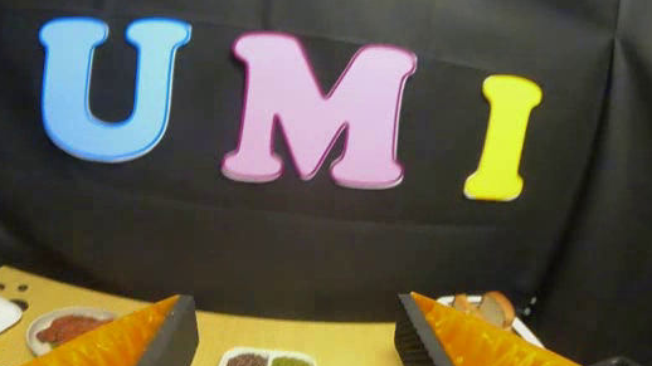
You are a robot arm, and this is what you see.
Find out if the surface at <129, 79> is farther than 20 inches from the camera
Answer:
Yes.
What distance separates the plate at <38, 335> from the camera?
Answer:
About 21 inches.
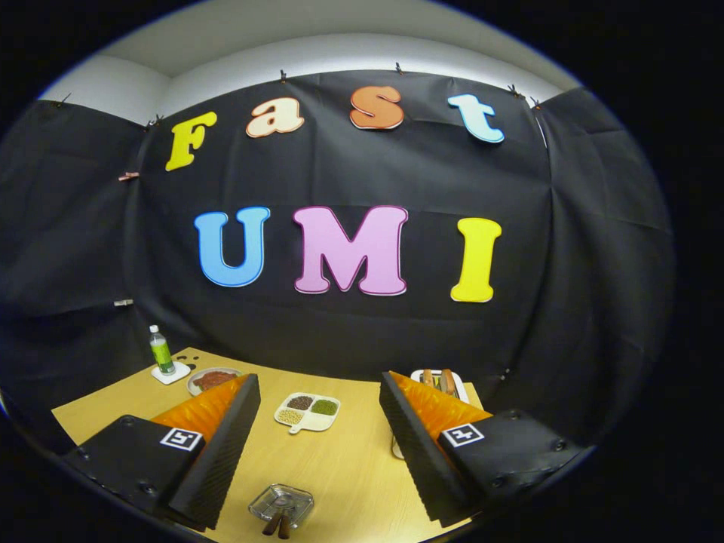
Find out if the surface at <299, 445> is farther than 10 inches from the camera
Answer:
Yes.
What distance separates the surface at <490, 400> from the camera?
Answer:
About 35 inches.
